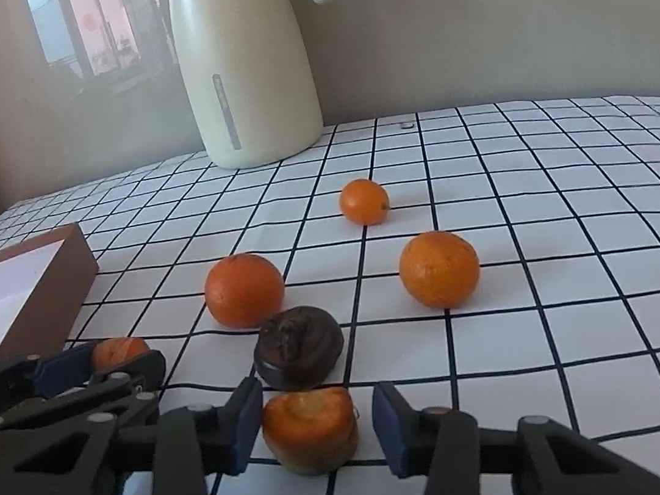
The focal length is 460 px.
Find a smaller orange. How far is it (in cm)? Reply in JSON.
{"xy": [365, 201], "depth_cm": 29.2}
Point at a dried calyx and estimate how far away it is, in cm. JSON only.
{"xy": [299, 348], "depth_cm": 19.2}
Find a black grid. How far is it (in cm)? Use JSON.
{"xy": [602, 308], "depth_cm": 19.0}
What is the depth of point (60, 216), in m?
0.50
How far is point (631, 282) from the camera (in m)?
0.20
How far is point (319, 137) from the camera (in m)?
0.47
